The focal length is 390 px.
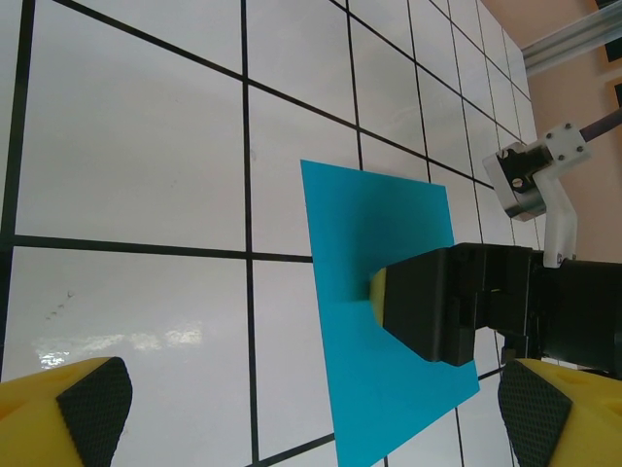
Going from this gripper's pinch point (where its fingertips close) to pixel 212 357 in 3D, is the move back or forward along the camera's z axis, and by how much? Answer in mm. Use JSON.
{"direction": "forward", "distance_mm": 80}

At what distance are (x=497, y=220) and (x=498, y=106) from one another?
18.3cm

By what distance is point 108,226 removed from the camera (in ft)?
0.502

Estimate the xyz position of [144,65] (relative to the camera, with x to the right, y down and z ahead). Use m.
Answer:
(-0.076, -0.078, 0.175)

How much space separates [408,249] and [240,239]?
15.8 cm

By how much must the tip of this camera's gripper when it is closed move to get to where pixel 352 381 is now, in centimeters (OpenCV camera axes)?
(2.5, 5.5, 14.1)

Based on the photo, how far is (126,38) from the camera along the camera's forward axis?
172 millimetres

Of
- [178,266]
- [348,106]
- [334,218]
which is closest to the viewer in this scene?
[178,266]

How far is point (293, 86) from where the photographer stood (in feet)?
0.798

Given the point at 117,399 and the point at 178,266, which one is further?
the point at 178,266

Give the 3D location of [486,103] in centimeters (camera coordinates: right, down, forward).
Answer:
(23.1, -17.2, 49.7)

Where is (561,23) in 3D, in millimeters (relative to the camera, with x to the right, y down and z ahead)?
(428, -360, 647)

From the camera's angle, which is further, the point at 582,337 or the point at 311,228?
the point at 311,228

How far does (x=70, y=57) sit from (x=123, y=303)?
10.1 cm

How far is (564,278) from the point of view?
188 mm

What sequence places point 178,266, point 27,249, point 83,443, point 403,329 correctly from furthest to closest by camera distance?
point 403,329 → point 178,266 → point 27,249 → point 83,443

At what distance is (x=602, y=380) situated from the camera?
0.252 ft

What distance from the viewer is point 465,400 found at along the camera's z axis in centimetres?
32.6

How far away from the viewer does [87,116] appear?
15.5 cm

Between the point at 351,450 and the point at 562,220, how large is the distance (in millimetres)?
174

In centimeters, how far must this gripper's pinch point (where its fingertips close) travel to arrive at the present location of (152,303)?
9.4

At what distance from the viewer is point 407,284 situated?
0.702ft

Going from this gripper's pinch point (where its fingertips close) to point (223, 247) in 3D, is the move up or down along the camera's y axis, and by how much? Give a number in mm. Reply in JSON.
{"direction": "up", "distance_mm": 28}

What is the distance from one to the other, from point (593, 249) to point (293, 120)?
0.621 metres

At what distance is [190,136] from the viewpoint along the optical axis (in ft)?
0.611

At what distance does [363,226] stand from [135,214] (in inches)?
6.11
